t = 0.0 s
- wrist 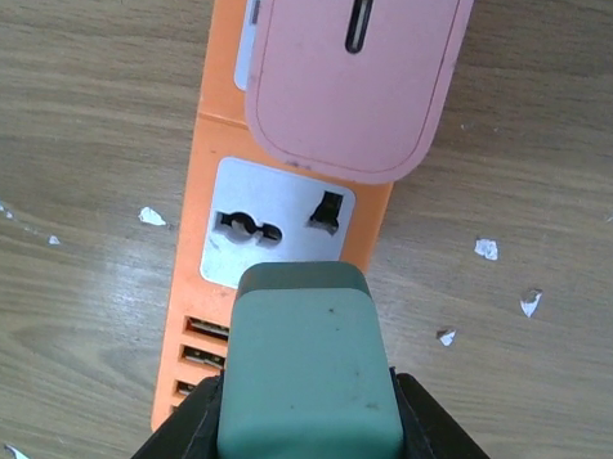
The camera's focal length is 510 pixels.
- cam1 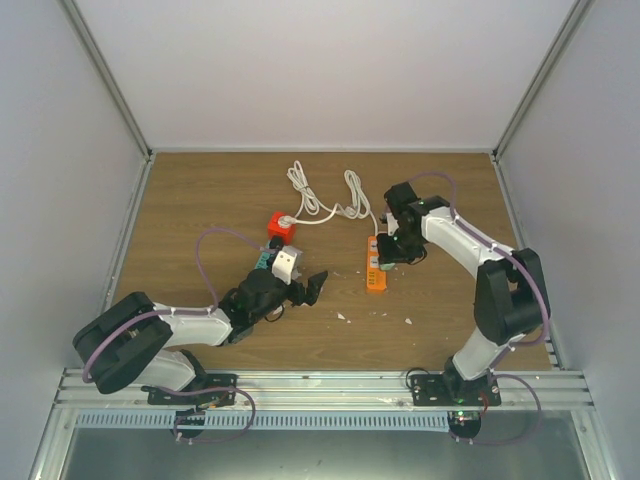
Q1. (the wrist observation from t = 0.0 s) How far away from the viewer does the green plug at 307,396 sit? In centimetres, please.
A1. Around 7.0 centimeters.

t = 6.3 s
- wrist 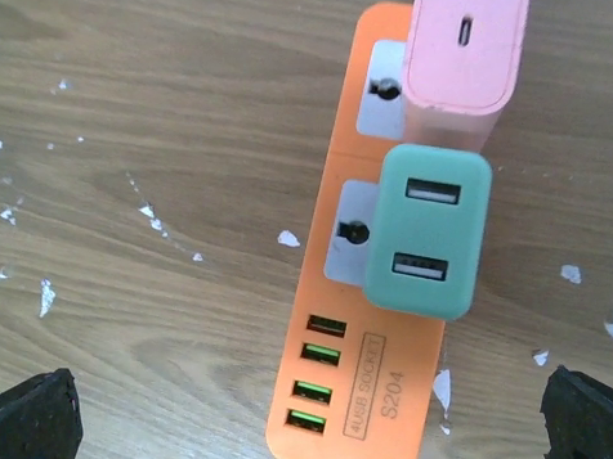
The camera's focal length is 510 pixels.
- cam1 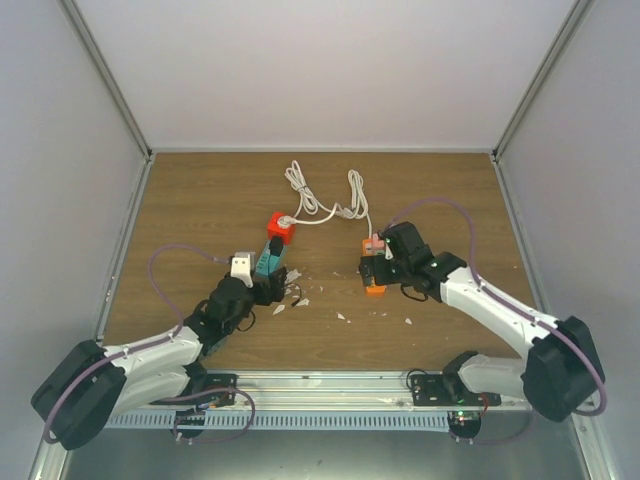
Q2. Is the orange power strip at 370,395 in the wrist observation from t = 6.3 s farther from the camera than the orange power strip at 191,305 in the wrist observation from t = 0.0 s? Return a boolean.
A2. True

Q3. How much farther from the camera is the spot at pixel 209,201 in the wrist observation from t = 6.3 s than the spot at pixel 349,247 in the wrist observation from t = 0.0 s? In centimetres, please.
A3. 8.7 centimeters.

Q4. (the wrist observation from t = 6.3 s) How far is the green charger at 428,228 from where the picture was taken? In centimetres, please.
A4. Around 11.7 centimeters.

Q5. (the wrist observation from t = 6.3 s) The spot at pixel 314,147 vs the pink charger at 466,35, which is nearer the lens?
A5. The pink charger at 466,35.

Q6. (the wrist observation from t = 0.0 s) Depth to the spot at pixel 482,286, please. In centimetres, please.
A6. Around 15.2 centimeters.

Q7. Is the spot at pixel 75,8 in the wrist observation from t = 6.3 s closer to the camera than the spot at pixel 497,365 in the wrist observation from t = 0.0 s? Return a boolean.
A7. False

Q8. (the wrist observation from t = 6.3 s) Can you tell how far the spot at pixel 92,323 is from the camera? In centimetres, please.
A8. Around 21.3 centimeters.

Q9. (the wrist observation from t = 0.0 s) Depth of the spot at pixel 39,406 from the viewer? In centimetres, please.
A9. Around 20.0 centimeters.

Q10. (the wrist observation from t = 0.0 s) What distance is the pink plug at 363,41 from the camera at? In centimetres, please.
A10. Around 6.7 centimeters.

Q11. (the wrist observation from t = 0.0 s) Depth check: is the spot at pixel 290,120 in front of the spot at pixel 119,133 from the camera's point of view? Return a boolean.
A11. True

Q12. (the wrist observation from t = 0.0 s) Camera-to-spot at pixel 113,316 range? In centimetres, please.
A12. Around 17.9 centimeters.

